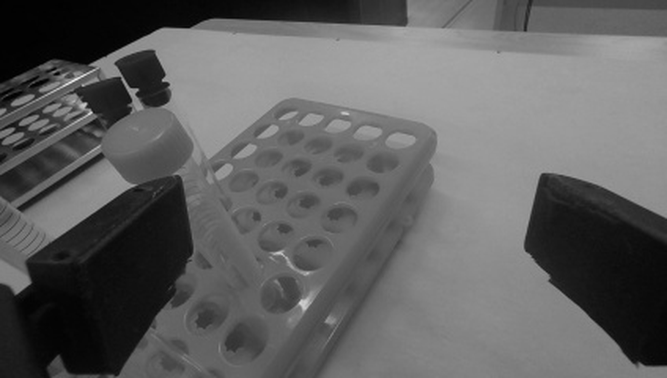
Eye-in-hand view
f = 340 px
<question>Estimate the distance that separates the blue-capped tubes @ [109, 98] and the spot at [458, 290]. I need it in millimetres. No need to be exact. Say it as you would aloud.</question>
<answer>One hundred eighty-four millimetres.</answer>
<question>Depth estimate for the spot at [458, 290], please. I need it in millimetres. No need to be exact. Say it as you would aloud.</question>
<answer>One hundred seventy-nine millimetres.</answer>
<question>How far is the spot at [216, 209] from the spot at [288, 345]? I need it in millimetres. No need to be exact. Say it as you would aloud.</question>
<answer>Fifty-seven millimetres.</answer>
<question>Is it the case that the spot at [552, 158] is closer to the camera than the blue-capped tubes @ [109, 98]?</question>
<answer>No.</answer>
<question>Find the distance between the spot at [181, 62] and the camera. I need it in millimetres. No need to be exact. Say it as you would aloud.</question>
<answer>Four hundred ninety-one millimetres.</answer>
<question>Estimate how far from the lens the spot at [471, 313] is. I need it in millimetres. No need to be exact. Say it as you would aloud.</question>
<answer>One hundred seventy millimetres.</answer>
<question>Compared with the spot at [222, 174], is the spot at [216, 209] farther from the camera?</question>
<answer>No.</answer>
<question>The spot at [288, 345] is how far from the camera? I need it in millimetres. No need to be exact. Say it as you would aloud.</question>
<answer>One hundred twenty-seven millimetres.</answer>
